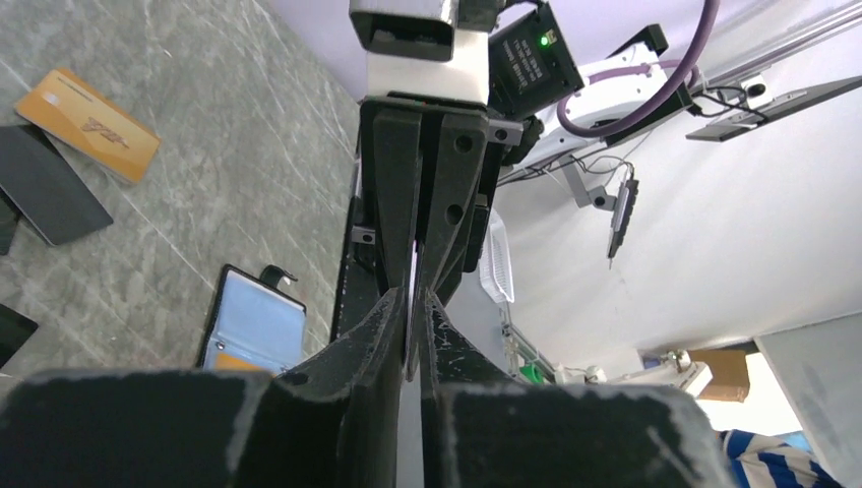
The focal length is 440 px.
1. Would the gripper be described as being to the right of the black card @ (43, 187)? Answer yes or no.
yes
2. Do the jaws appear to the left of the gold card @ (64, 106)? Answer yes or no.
no
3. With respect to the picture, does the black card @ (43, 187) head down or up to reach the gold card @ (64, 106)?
up
